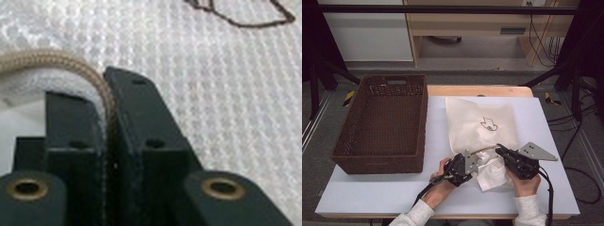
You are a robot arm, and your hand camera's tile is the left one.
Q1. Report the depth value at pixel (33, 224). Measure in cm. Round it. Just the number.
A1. 6

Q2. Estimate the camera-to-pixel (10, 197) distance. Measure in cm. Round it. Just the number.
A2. 7

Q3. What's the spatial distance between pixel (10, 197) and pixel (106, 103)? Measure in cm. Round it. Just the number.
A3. 3

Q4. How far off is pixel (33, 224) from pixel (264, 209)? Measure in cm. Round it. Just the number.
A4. 3

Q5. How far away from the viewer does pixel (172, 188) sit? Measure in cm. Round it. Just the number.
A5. 8

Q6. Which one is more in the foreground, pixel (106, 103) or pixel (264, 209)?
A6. pixel (264, 209)

